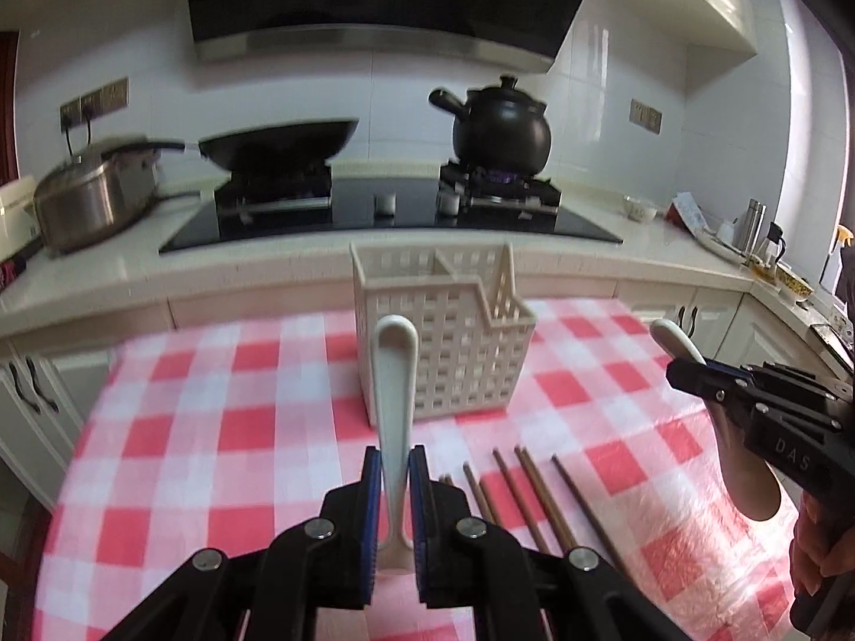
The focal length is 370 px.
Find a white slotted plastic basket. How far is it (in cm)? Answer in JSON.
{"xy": [470, 320], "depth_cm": 27.7}
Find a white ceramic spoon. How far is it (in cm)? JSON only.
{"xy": [395, 344], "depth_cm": 9.8}
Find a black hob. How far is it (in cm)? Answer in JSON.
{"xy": [352, 194], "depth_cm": 66.0}
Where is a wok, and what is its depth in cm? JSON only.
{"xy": [286, 146], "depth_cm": 50.1}
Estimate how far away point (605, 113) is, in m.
0.840
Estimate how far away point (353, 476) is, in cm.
29.1
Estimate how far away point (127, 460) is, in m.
0.278
